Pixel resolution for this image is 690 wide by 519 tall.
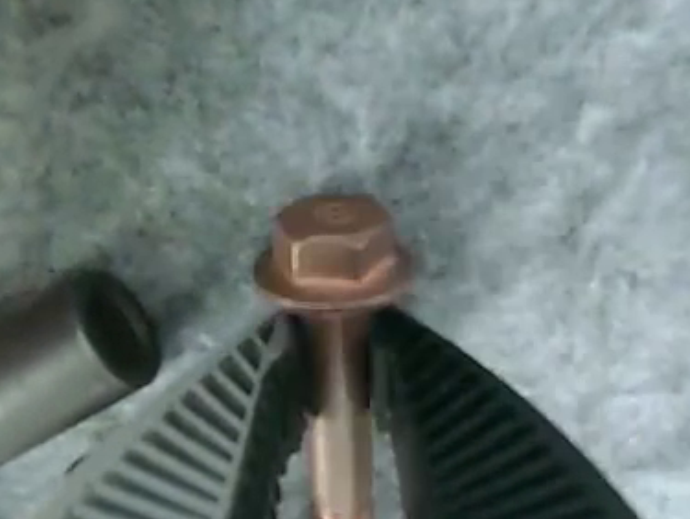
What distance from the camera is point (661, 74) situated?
0.343 ft

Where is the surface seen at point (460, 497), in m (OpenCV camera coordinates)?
(0.013, 0.026, 0.090)

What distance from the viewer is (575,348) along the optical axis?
0.398 feet

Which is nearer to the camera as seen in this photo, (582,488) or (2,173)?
(582,488)

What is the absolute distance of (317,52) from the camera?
0.351ft

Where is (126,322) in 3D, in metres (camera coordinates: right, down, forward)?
(-0.030, 0.009, 0.117)

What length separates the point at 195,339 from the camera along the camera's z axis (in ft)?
0.41

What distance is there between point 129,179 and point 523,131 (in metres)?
0.05

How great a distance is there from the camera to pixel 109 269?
121 millimetres

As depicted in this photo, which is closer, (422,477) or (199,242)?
(422,477)

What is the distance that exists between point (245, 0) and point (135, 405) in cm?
6.3

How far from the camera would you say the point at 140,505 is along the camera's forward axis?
91 mm

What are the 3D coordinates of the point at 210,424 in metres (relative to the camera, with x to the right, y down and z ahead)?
(-0.016, 0.020, 0.102)

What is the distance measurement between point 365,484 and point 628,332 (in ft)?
0.15

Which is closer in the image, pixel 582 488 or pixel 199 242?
pixel 582 488

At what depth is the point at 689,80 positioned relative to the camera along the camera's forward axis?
0.10 metres

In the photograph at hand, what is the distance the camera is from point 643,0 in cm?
10.1

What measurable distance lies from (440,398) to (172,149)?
49 millimetres

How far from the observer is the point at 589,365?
0.12 m

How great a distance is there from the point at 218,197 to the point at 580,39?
53 mm

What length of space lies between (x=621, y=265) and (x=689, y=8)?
0.117 feet
